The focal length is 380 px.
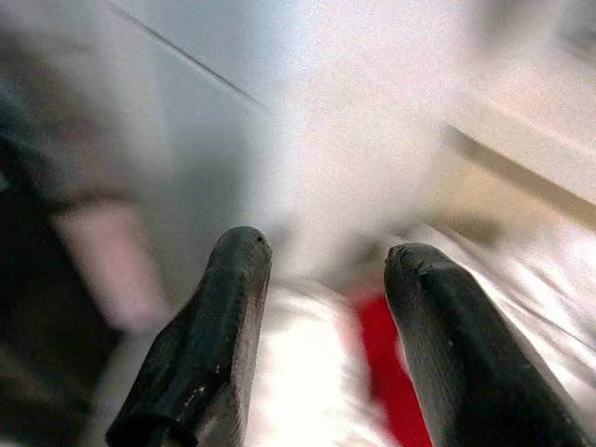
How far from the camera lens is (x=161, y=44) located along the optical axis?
16.6 centimetres

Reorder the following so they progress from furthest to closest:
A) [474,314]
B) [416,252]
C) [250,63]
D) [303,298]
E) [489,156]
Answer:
1. [489,156]
2. [303,298]
3. [250,63]
4. [416,252]
5. [474,314]

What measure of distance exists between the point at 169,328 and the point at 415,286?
4.8cm

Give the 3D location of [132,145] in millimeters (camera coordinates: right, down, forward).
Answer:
(-102, -47, 238)

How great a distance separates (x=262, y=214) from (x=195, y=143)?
0.05m

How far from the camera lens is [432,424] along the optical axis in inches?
2.74

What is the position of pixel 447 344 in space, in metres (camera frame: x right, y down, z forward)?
(0.026, 0.021, 0.064)

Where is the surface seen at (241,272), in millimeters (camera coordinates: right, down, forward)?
(-11, 10, 75)

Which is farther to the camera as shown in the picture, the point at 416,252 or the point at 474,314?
the point at 416,252

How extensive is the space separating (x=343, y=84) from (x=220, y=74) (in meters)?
0.05

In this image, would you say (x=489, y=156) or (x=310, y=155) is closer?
(x=310, y=155)

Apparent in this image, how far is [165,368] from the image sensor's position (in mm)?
58

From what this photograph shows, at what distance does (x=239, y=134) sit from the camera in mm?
157

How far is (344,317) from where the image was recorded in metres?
0.22

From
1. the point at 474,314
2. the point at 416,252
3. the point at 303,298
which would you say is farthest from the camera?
the point at 303,298

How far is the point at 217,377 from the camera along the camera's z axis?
0.186 feet

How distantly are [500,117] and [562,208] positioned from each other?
80 millimetres

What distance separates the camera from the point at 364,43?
0.15 m

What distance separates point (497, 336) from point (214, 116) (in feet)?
0.46

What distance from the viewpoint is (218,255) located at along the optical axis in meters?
0.08

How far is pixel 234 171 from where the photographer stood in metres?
0.17

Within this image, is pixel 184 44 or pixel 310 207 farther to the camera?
pixel 310 207

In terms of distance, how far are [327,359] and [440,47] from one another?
0.18 m
